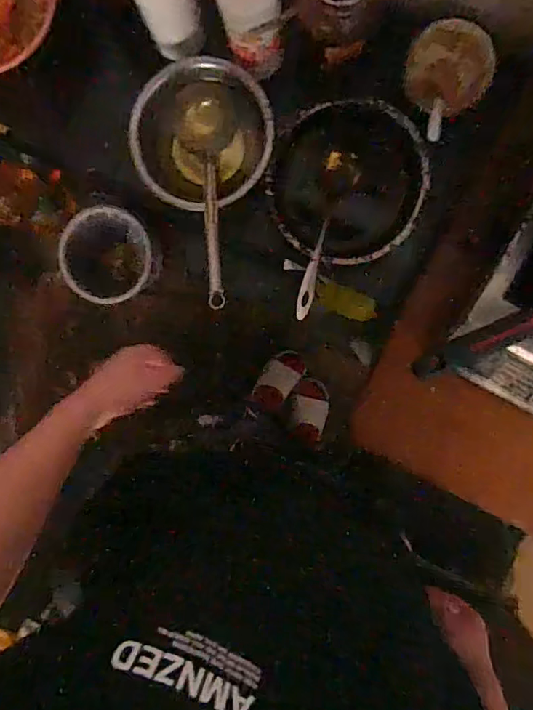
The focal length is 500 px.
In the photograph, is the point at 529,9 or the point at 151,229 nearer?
the point at 529,9

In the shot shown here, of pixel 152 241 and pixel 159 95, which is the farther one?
pixel 152 241

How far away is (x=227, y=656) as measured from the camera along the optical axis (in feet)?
0.833

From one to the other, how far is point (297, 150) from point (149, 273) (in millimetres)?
646

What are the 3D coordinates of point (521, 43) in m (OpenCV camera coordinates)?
(0.325, -0.399, 0.662)

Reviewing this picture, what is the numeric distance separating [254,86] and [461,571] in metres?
0.755

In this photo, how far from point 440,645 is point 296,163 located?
2.270 feet

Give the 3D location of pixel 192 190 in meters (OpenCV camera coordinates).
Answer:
(-0.113, -0.247, 0.751)

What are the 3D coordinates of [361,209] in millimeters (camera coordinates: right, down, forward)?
(140, -215, 751)

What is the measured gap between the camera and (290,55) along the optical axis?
26.46 inches

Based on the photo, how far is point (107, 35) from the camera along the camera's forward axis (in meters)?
0.854

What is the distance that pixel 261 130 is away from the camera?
709 millimetres

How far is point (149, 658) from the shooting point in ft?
0.781

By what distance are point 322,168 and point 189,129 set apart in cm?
19.8

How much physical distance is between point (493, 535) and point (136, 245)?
3.292 ft

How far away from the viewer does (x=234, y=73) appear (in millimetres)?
681

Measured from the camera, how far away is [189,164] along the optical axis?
2.408ft

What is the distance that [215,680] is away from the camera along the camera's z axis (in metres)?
0.238

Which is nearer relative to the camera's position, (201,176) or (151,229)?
(201,176)

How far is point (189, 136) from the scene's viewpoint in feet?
2.360

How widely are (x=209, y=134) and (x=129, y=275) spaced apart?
63.5 centimetres
